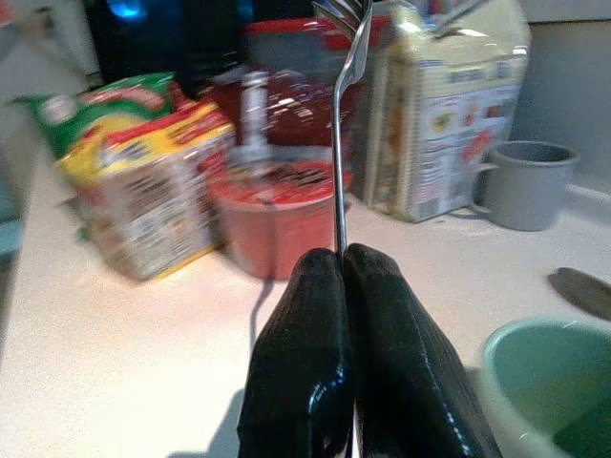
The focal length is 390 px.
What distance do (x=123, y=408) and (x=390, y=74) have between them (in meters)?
0.374

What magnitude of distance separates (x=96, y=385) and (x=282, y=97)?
0.973ft

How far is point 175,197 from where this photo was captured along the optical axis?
1.103 feet

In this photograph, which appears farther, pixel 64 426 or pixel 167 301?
pixel 167 301

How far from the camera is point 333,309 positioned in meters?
0.069

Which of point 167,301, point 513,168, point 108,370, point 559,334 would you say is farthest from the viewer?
point 513,168

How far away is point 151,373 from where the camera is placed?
0.268 m

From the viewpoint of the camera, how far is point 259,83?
395 millimetres

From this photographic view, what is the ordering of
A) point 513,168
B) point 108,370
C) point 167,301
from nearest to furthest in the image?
1. point 108,370
2. point 167,301
3. point 513,168

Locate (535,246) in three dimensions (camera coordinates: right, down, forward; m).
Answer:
(0.238, 0.015, 0.406)

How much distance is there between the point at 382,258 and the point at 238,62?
43.0 cm

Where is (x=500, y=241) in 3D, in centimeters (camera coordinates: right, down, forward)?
(20.6, 1.0, 41.6)

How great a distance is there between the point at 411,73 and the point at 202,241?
0.859 ft

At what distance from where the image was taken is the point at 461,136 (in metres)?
0.398

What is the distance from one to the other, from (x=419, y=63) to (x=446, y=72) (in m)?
0.026

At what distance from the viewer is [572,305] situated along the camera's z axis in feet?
1.051

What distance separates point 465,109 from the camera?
1.257ft

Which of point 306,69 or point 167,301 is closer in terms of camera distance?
point 167,301

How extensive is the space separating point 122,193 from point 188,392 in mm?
162

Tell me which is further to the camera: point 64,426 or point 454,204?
point 454,204

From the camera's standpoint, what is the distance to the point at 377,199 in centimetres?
48.1

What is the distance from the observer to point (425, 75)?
1.193 ft

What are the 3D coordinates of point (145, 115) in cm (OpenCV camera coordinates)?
(-15.2, -10.9, 36.0)
